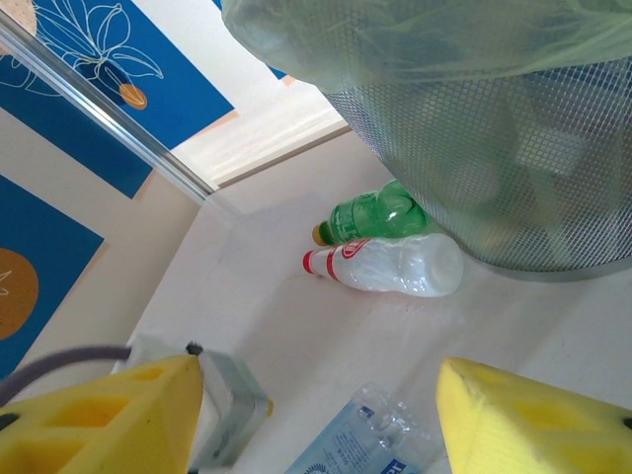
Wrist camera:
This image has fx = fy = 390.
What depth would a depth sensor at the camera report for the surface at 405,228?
approximately 38.9 centimeters
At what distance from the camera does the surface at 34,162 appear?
approximately 72.6 centimeters
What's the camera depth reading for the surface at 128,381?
approximately 7.6 centimeters
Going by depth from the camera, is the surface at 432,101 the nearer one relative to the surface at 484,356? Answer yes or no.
yes
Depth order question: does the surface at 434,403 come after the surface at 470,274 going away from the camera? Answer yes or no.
no
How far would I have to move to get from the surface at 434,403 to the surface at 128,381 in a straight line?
approximately 28.1 centimeters
